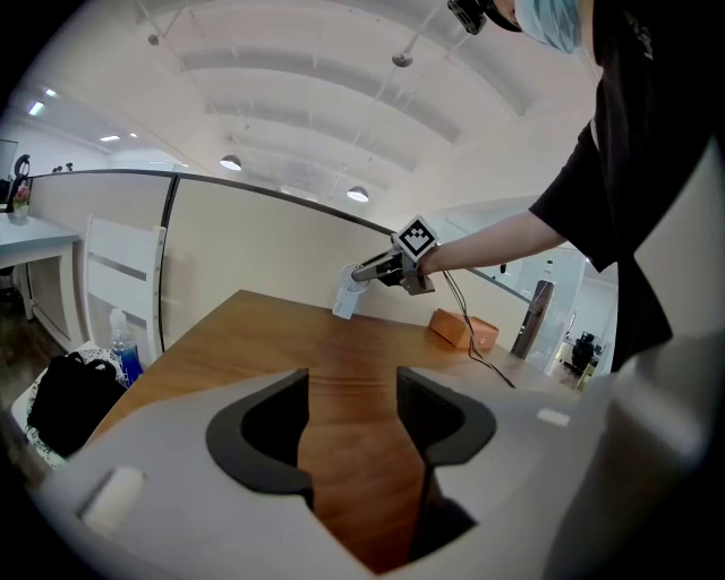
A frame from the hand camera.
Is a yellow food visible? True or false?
False.
does the wooden table at (250, 333) sit closer to the lens than the surface at (241, 312) does
True or false?
True.
